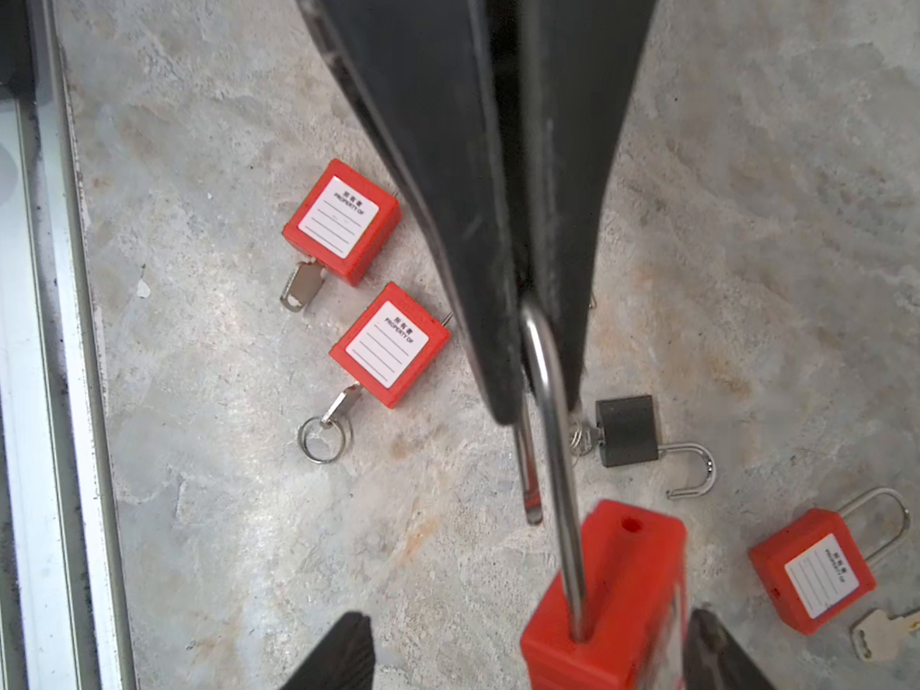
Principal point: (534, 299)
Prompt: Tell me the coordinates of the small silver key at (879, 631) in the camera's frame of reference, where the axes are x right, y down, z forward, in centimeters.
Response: (19.4, 14.2, 27.8)

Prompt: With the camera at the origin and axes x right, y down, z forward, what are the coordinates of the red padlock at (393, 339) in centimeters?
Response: (-5.9, -0.1, 25.4)

